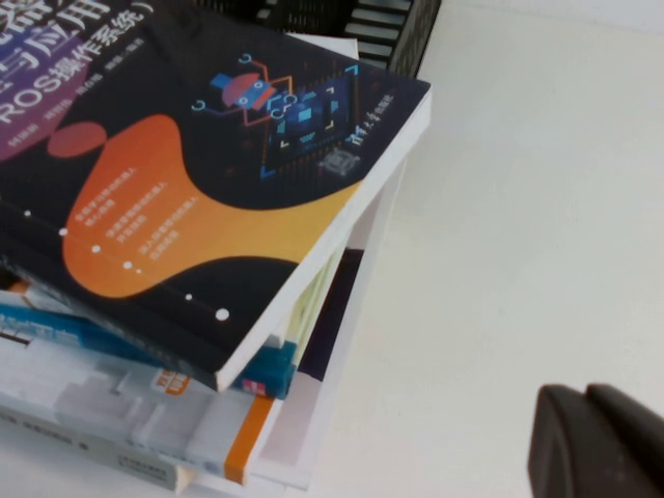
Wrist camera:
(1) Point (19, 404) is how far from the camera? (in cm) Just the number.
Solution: 27.2
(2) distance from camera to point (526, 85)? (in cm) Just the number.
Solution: 51.5
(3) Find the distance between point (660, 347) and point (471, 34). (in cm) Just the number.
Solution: 31.7
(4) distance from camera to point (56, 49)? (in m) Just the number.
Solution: 0.322
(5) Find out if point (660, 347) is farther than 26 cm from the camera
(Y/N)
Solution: Y.
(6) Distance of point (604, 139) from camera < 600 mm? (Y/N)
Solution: Y.
